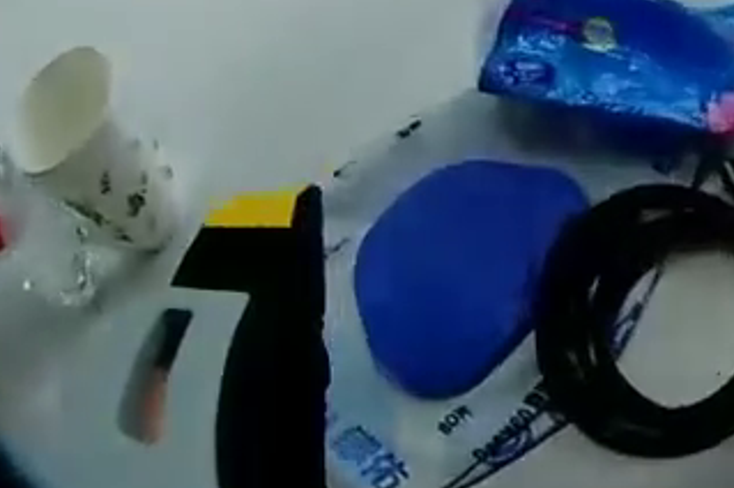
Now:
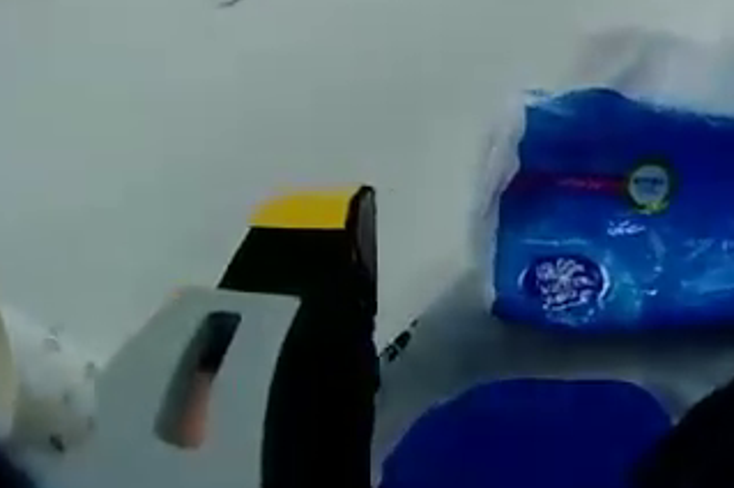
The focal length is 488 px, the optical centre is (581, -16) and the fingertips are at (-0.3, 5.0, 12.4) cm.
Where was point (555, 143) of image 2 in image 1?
out of view
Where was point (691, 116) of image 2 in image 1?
out of view
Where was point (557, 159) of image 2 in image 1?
[537, 0]
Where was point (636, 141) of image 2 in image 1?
out of view
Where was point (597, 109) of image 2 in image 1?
out of view
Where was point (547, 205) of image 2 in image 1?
[527, 30]
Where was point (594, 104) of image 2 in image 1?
out of view
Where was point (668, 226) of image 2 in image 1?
[609, 59]
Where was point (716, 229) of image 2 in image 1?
[645, 68]
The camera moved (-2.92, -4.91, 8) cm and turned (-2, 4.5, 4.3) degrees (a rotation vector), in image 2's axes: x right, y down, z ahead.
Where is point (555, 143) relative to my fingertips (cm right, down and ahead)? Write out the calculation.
Same point in image 1: out of view, so can't triangulate
Estimated depth ≈ 13.2 cm
Right of the camera ≈ -0.7 cm
Down from the camera ≈ 4.5 cm
From the fingertips = (right, down, depth) - fingertips = (-0.7, 4.5, 13.2) - (-0.3, 5.0, 12.4) = (-0.4, -0.5, 0.8) cm
Would closing now pinch that exact spot? maybe
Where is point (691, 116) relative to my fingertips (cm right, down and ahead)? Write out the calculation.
Same point in image 1: out of view, so can't triangulate
Estimated depth ≈ 14.9 cm
Right of the camera ≈ 3.5 cm
Down from the camera ≈ 4.2 cm
From the fingertips = (right, down, depth) - fingertips = (3.5, 4.2, 14.9) - (-0.3, 5.0, 12.4) = (3.8, -0.8, 2.5) cm
Would closing now pinch that exact spot? no
